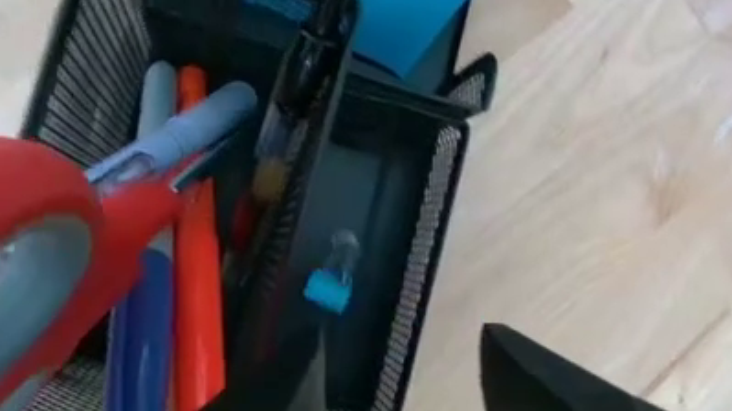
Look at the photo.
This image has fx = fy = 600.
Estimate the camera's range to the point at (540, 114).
~23.8 centimeters
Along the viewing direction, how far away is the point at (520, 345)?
~9.4 centimeters
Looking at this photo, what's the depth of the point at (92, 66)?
~12.8 centimeters
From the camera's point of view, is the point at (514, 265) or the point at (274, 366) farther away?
the point at (514, 265)
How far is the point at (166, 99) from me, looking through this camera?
~18.5 centimeters
